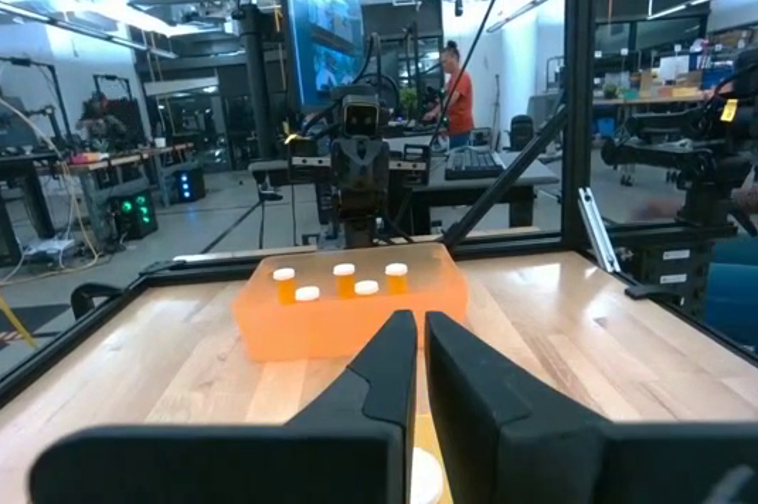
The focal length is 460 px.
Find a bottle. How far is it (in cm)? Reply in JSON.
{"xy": [344, 269], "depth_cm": 58.2}
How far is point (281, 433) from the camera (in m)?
0.035
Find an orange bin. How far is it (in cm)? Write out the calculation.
Pixel: (316, 329)
Edges: (234, 313), (466, 292)
Size in pixels = sqrt((466 - 234)**2 + (313 - 292)**2) = 233 px
Real size ~ 24.1 cm
Depth = focal length * real size / size in pixels = 460 * 24.1 / 233 = 47.6 cm
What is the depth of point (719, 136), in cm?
73.2
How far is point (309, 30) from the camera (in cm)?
113.9
